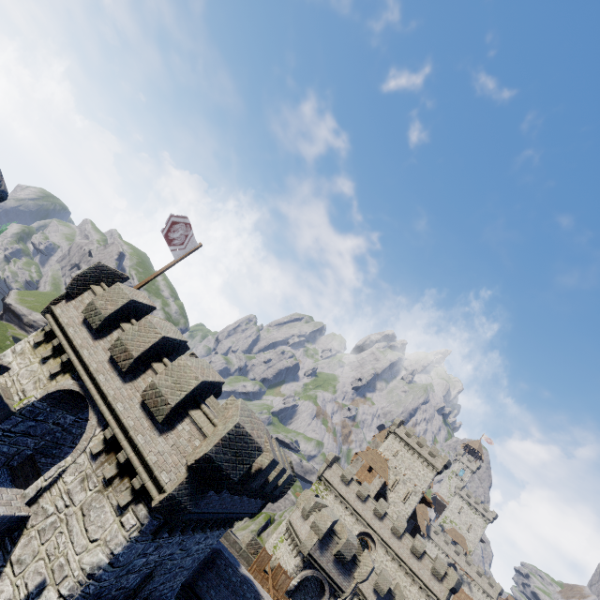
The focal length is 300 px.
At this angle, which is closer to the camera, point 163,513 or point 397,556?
point 163,513

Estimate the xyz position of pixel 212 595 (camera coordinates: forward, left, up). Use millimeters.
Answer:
(19703, 5757, -19426)

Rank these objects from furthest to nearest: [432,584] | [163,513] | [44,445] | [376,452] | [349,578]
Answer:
1. [376,452]
2. [432,584]
3. [349,578]
4. [44,445]
5. [163,513]

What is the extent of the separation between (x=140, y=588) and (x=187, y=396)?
293 inches

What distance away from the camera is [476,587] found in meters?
76.6

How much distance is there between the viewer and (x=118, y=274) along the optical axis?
45.7 ft

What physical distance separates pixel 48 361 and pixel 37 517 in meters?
5.54

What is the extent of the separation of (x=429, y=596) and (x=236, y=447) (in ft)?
155

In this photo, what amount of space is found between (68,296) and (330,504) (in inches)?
1793

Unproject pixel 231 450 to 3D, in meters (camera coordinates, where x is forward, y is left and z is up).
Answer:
(8.86, 2.03, -4.44)

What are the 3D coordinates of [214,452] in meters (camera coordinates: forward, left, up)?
(8.64, 2.47, -4.39)

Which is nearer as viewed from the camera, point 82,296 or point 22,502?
point 22,502

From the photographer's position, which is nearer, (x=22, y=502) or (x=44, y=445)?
(x=22, y=502)

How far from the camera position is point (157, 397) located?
979cm

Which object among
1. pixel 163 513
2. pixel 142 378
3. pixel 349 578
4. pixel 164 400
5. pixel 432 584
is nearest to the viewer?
pixel 163 513

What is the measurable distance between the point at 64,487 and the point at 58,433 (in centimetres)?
691

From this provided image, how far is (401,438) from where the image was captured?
5884 centimetres

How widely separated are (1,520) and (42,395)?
4071 mm

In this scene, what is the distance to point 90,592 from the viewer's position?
26.8 feet

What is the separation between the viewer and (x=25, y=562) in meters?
8.30

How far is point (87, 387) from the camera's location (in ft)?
35.2

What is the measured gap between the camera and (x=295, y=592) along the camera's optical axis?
28344 millimetres

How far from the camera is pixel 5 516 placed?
8.23 m
